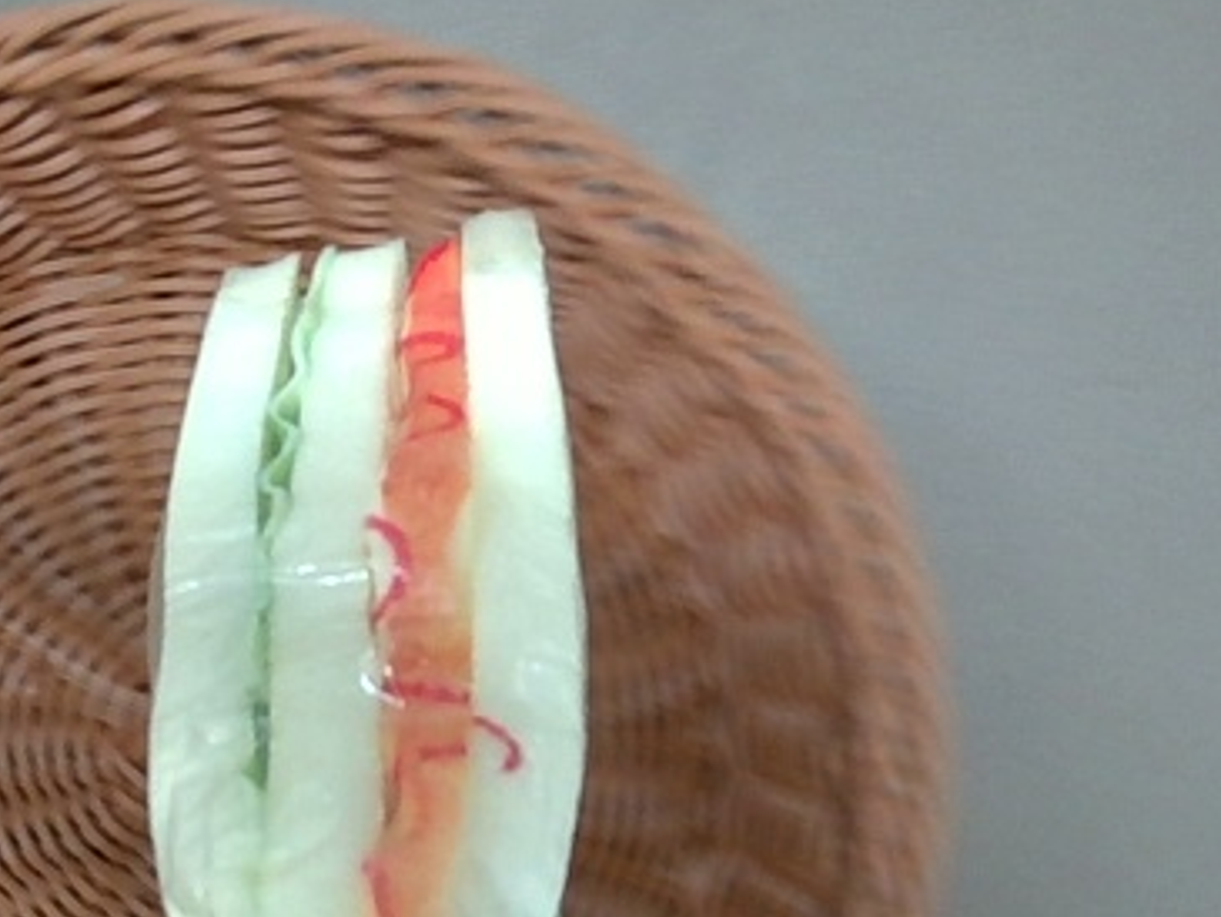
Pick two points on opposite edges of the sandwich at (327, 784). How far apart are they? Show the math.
Physical size ≈ 4.4 cm
Edges: (152, 784), (580, 784)
Apparent size = 580 − 152 = 428 px
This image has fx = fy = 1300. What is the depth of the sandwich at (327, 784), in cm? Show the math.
Depth = focal length × physical size ÷ apparent size = 1300 × 4.4 ÷ 428 = 13.4 cm
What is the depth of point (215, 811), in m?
0.13
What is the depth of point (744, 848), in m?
0.28
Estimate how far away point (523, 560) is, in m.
0.14
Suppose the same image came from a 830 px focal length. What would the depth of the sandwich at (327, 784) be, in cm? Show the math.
Depth = focal length × physical size ÷ apparent size = 830 × 4.4 ÷ 428 = 8.5 cm
